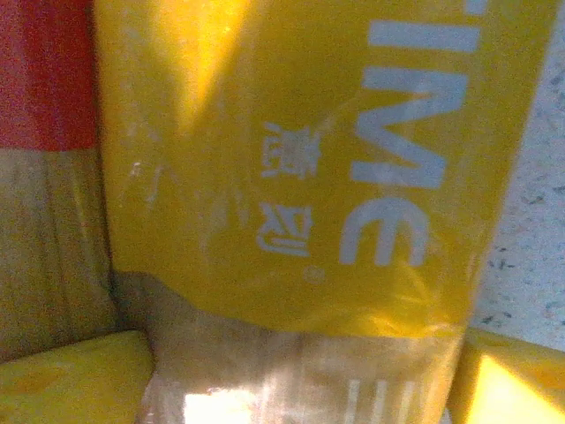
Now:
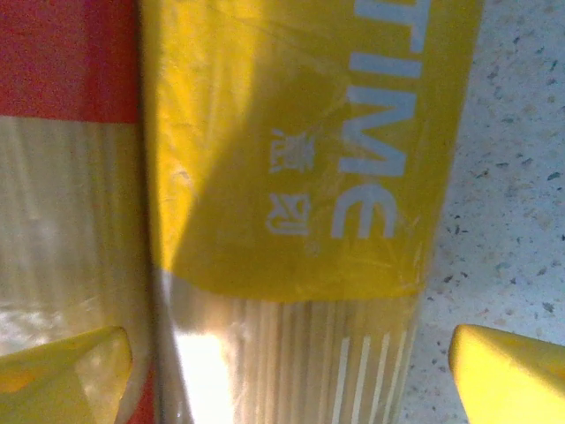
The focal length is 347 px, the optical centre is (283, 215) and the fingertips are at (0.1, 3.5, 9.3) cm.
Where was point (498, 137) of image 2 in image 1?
[558, 156]
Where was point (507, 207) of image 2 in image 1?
[563, 238]
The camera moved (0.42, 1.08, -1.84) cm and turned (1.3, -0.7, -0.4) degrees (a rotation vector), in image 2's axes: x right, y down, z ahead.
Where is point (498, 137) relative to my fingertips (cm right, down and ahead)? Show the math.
Same point in image 1: (558, 156)
Lens distortion: small
With the camera's turn undone = (558, 156) rotated by (-1.3, 0.7, 0.4) degrees = (564, 165)
Parallax in x = 564 - 498 = 66 px
Pixels from centre = 564 - 283 = 281 px
Depth = (focal length · move right - pixels from centre · move ahead) / parallax = (347 · 0.42 - 281 · (-1.84)) / 66 = (145.74 - (-517.04)) / 66 = 662.78 / 66 = 10.0 cm
Right of the camera = (x - centre x) · depth / focal length = (498 - 283) · 10.0 / 347 = 6.2 cm
Down from the camera = (y - centre y) · depth / focal length = (137 - 215) · 10.0 / 347 = -2.2 cm
From the fingertips = (right, down, depth) - fingertips = (6.2, -2.2, 10.0) - (0.1, 3.5, 9.3) = (6.1, -5.7, 0.7) cm
Would the fingertips close on that exact spot? no
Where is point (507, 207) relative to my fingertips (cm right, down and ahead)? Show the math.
Same point in image 1: (563, 238)
Lens distortion: small
With the camera's turn undone = (563, 238) rotated by (-1.3, 0.7, 0.4) degrees = (570, 248)
Parallax in x = 570 - 507 = 63 px
Pixels from centre = 570 - 283 = 287 px
Depth = (focal length · move right - pixels from centre · move ahead) / parallax = (347 · 0.42 - 287 · (-1.84)) / 63 = (145.74 - (-528.08)) / 63 = 673.82 / 63 = 10.7 cm
Right of the camera = (x - centre x) · depth / focal length = (507 - 283) · 10.7 / 347 = 6.9 cm
Down from the camera = (y - centre y) · depth / focal length = (207 - 215) · 10.7 / 347 = -0.2 cm
From the fingertips = (right, down, depth) - fingertips = (6.9, -0.2, 10.7) - (0.1, 3.5, 9.3) = (6.8, -3.7, 1.4) cm
Would the fingertips close on that exact spot? no
